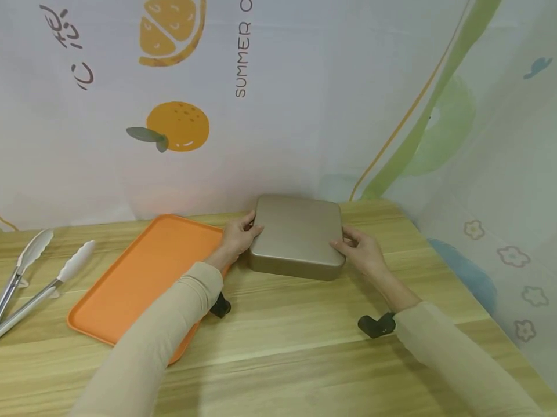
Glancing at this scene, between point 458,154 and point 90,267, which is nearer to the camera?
point 90,267

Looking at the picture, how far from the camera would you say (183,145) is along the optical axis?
0.45 metres

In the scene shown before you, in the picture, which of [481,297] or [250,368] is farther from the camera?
[481,297]

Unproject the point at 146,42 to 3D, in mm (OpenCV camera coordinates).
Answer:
(-158, -223, 315)

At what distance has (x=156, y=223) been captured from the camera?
600mm

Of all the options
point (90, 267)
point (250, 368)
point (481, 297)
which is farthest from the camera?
point (481, 297)

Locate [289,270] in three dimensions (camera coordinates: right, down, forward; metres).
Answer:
(0.020, 0.140, 0.553)

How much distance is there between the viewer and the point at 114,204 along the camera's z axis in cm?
55.1

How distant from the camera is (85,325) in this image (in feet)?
1.36

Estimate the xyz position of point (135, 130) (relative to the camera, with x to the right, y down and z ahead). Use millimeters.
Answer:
(-219, -134, 400)

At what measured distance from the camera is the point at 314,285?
53.6cm

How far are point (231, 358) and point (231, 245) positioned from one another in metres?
0.20

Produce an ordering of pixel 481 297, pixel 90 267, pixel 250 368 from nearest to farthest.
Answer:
pixel 250 368, pixel 90 267, pixel 481 297

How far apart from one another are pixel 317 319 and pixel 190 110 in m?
0.44

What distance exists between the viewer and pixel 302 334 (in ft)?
1.53

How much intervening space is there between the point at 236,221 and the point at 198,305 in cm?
19.6

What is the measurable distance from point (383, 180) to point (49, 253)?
0.77 m

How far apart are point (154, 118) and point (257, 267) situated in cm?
35.2

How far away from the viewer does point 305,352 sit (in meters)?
0.45

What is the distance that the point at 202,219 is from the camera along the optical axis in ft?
2.05

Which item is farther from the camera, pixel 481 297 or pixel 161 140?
pixel 481 297

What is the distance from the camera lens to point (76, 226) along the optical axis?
57.8 cm

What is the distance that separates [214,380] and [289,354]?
12.2 cm
